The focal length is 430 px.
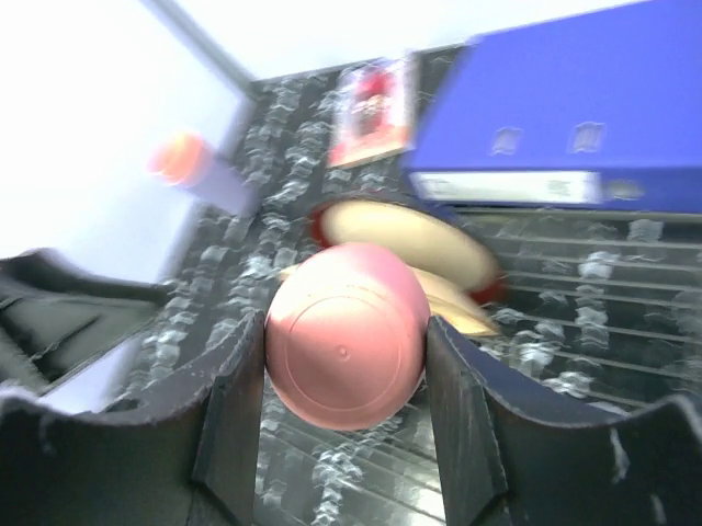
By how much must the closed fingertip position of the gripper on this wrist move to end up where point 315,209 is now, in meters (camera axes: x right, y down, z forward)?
(-0.036, -0.074, 0.259)

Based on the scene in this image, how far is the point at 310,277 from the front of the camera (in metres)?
0.136

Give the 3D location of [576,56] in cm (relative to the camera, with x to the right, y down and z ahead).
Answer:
(25.1, -24.0, 48.3)

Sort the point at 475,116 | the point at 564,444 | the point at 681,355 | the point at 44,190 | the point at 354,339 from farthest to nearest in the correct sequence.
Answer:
the point at 44,190 → the point at 475,116 → the point at 681,355 → the point at 354,339 → the point at 564,444

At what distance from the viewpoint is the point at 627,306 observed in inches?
15.64

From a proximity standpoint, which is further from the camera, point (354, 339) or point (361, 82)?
point (361, 82)

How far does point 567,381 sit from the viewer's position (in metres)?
0.399

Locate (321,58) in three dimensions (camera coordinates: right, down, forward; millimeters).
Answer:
(-62, -391, 799)

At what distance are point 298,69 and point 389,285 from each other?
2.724 ft

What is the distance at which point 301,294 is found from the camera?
0.439ft

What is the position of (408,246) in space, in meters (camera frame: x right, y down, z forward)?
(0.050, -0.020, 0.404)

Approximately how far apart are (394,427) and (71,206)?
61.9 centimetres

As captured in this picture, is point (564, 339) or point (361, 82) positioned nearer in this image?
point (564, 339)

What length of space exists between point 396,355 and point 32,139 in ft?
2.459

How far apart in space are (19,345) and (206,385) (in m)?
0.260

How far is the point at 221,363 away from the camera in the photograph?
98 millimetres

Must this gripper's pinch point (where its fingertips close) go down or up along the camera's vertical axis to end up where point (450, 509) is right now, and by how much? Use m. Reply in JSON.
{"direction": "down", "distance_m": 0.042}

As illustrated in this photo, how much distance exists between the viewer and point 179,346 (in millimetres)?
723

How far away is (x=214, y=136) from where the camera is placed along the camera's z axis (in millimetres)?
883

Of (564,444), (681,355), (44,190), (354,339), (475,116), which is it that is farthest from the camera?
(44,190)

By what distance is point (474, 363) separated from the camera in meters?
0.098

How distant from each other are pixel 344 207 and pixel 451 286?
120mm

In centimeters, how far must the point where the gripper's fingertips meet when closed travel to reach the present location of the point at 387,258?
2.7

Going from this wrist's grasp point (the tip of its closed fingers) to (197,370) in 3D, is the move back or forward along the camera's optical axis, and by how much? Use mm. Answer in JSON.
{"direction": "back", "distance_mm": 55}

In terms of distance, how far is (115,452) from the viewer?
48 millimetres

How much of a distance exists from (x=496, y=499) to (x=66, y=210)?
0.803 meters
